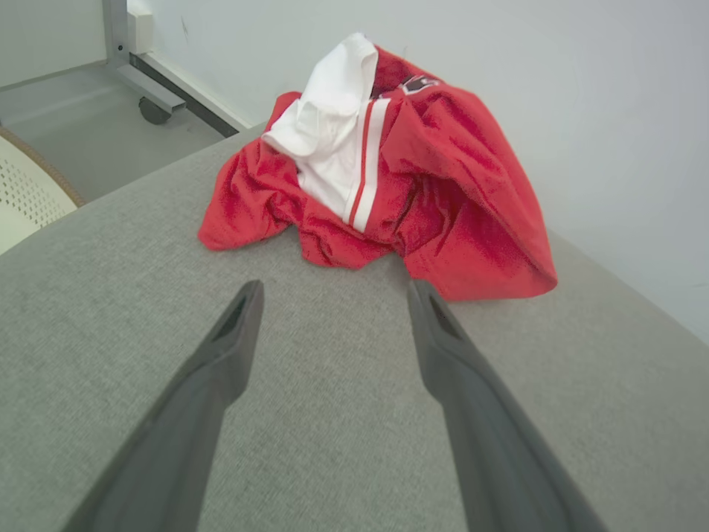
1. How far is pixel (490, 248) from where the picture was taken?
0.263m
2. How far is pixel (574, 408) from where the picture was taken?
0.265m
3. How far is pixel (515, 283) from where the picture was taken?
0.264m
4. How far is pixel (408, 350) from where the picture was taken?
0.247m
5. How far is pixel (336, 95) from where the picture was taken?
0.269m
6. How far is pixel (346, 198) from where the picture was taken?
0.255m
